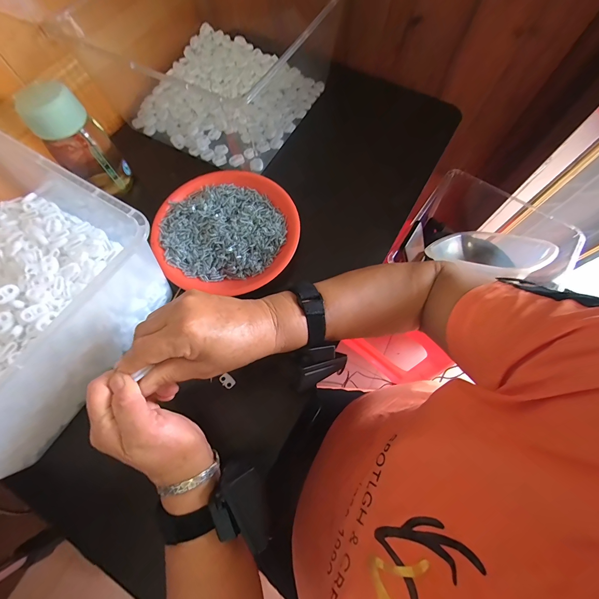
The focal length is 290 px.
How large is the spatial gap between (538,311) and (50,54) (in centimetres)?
63.1

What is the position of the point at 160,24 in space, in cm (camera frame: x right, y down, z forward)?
(-23.4, -46.4, 49.3)

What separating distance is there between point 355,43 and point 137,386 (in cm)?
67.8

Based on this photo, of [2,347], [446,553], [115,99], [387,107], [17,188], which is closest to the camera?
[446,553]

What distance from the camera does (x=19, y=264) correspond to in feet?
1.012

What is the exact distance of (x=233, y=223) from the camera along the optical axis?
1.318ft

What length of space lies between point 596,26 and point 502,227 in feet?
1.163

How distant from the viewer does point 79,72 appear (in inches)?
16.58

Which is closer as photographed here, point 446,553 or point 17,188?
point 446,553

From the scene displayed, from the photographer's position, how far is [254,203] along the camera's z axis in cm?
42.0

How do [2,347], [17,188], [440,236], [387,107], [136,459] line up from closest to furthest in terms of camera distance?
[136,459] < [2,347] < [17,188] < [387,107] < [440,236]

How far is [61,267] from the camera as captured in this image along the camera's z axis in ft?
1.040

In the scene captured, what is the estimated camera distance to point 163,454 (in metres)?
0.228

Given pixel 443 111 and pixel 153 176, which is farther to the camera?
pixel 443 111

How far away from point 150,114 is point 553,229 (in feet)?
2.650

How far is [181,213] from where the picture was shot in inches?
15.95

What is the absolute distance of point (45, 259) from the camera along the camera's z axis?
312 mm

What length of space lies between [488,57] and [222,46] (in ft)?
1.603

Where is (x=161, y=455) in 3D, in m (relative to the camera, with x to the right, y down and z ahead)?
(-0.107, 0.121, 0.227)

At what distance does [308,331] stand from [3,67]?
0.483 metres

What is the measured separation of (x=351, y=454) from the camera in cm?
36.5

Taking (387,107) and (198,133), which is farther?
(387,107)

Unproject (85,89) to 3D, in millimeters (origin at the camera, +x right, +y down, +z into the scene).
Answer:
(-323, -317, 442)
